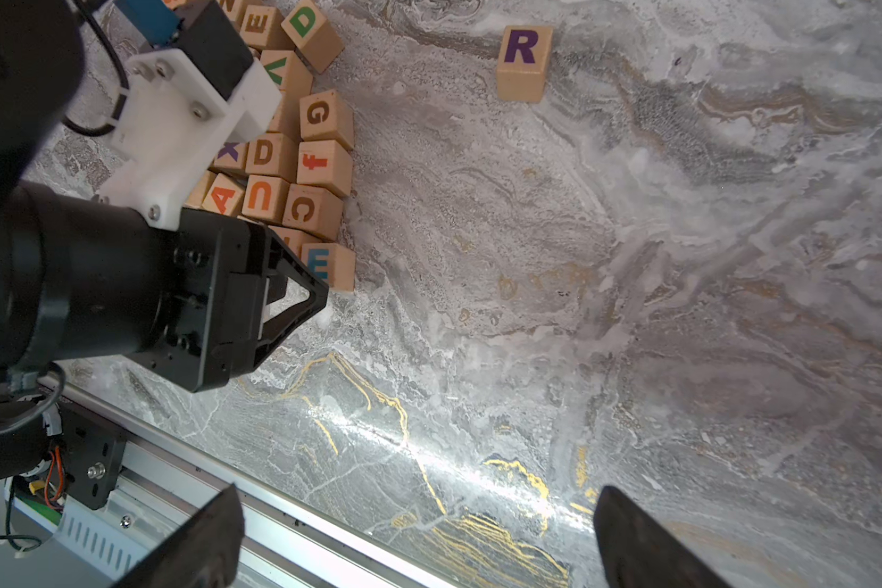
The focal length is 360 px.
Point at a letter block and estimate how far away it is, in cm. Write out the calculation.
Pixel: (524, 54)
Opposite edges: (498, 59), (548, 66)
Size in the image = √((548 − 498)² + (66 − 59)²) = 50 px
Real size ≈ 3.1 cm
Depth = focal length × real size / size in the image = 360 × 3.1 / 50 = 22.3 cm
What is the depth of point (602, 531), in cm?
9.0
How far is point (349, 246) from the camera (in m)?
0.280
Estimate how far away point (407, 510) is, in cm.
25.3
